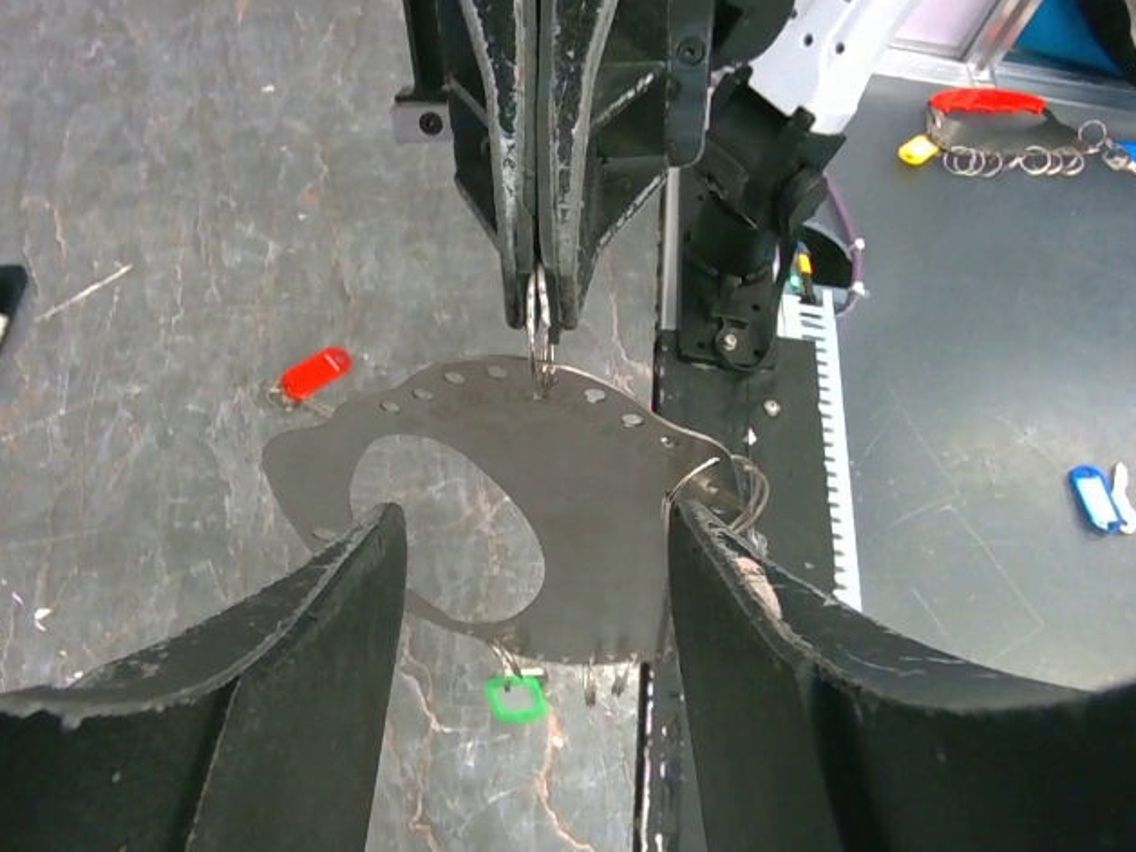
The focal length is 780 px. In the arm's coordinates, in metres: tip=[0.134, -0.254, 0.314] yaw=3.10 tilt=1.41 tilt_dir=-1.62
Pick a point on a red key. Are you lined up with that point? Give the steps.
Red key: pixel (321, 368)
Where the gripper would land, going straight down: (502, 743)
Gap right in the picture ≈ -0.123 m
Gap up in the picture ≈ 0.226 m
Picture right, in the arm's axes = (cos(yaw), sin(yaw)) = (cos(3.10), sin(3.10)) = (-0.999, 0.042)
Picture up, in the arm's axes = (-sin(yaw), cos(yaw)) = (-0.042, -0.999)
Move = gap right × picture right + gap up × picture up = -0.123 × (-0.999, 0.042) + 0.226 × (-0.042, -0.999) = (0.113, -0.231) m
Target = tip + move = (0.134, -0.254) + (0.113, -0.231) = (0.247, -0.485) m
Length of the move = √(0.113² + (-0.231)²) = 0.257 m
Lined up (within 0.02 m)? 0.257 ≥ 0.02, so no
